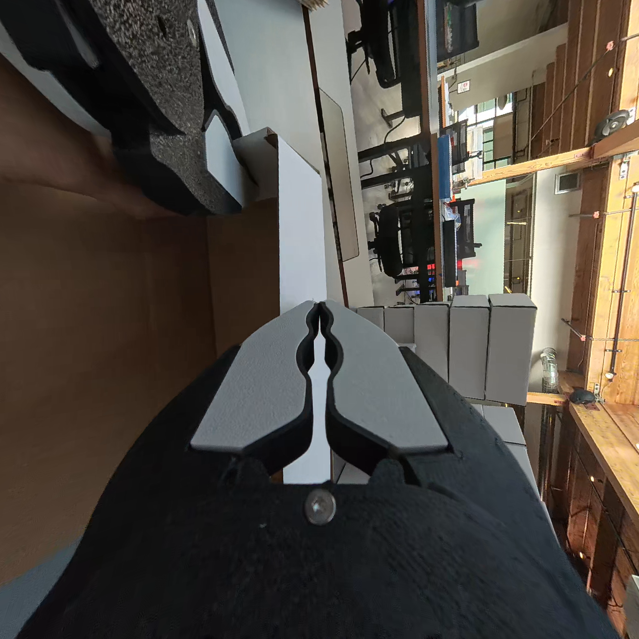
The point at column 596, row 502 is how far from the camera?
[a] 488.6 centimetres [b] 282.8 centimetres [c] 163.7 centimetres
[a] 488.6 centimetres
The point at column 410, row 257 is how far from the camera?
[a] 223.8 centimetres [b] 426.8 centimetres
[a] 223.8 centimetres
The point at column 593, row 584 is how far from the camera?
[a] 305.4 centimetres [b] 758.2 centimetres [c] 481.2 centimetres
[c] 481.2 centimetres
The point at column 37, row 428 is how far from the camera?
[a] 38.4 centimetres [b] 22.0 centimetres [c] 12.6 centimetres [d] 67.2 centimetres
[c] 12.6 centimetres
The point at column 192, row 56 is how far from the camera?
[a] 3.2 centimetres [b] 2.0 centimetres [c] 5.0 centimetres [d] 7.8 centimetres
[d] 7.8 centimetres
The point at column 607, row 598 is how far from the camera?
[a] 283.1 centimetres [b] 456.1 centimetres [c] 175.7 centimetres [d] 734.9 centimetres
[b] 456.1 centimetres
